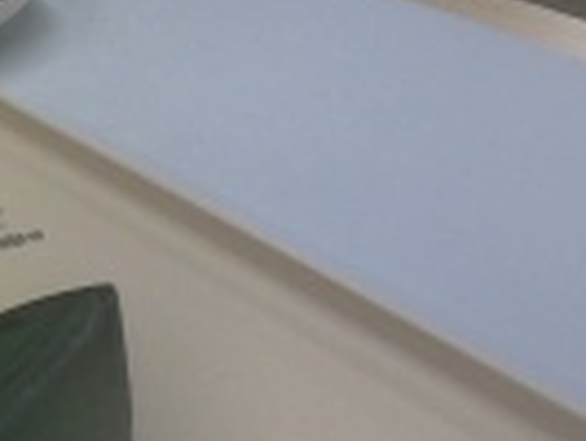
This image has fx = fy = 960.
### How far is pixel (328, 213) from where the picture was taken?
Somewhere near 14.3 in.

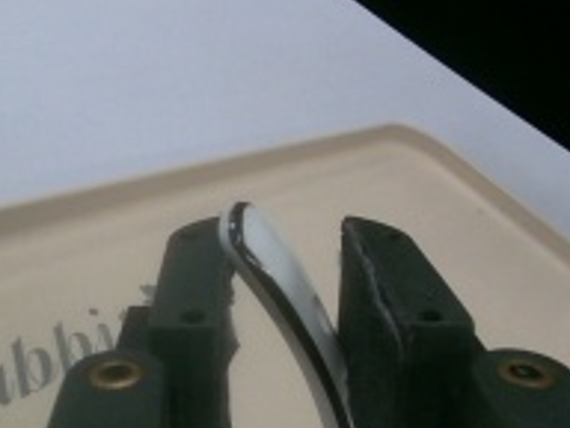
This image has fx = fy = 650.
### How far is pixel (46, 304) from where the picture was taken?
Somewhere near 7.1 in.

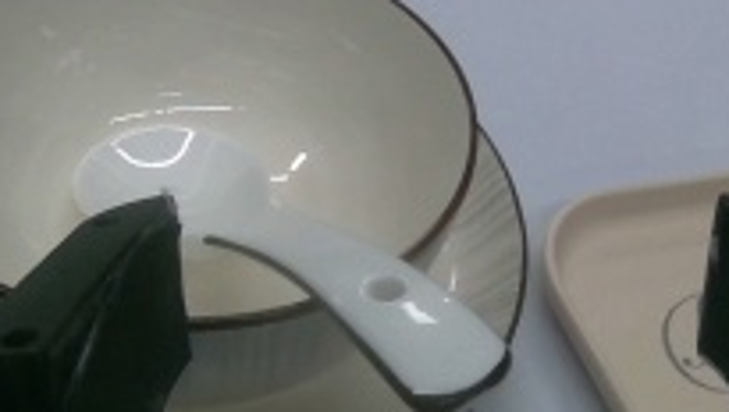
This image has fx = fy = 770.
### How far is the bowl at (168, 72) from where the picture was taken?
Somewhere near 7.6 in.

